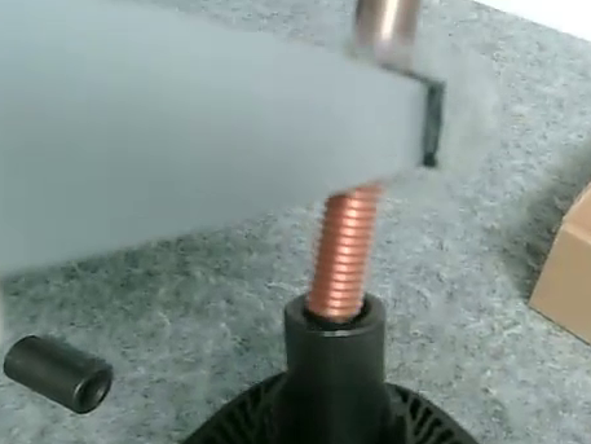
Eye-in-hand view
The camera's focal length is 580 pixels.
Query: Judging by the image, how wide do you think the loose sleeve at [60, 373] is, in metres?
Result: 0.020
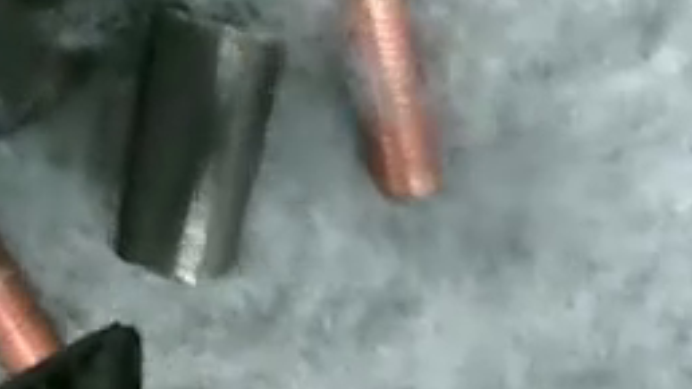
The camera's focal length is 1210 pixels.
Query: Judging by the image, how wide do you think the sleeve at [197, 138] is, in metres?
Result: 0.018
